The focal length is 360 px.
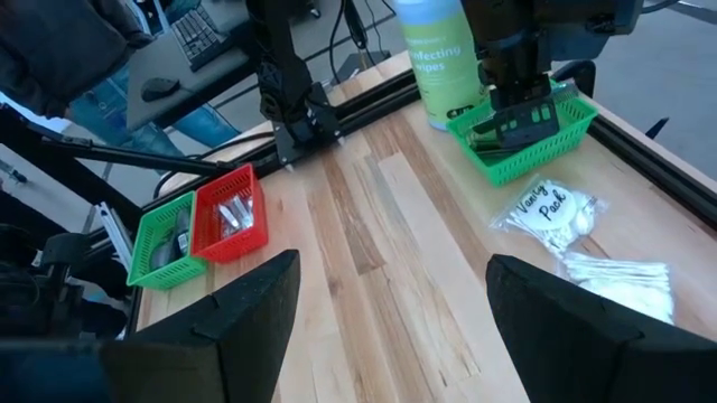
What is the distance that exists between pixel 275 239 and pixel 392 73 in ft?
1.372

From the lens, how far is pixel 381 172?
58.5 centimetres

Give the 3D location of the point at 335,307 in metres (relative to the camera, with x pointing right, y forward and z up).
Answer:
(-0.030, 0.464, -0.134)

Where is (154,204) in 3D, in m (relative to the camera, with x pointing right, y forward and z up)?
(-0.402, 0.710, -0.003)

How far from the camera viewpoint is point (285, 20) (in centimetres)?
48.7

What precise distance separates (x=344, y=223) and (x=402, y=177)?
114mm

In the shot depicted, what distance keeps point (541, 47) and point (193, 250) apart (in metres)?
0.518

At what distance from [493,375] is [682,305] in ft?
0.608

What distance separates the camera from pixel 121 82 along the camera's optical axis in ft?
5.002

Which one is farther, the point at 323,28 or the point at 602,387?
the point at 323,28

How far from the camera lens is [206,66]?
975 mm

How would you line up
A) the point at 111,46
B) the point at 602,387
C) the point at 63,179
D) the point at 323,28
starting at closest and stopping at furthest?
the point at 602,387, the point at 63,179, the point at 111,46, the point at 323,28

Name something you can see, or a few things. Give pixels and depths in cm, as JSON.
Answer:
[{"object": "packets", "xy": [555, 214], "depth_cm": 40.3}]

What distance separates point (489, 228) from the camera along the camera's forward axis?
0.455 m

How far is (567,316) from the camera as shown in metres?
0.070

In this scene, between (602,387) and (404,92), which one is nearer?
(602,387)

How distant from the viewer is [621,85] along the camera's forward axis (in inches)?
61.05

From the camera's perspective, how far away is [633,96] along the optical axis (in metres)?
1.487
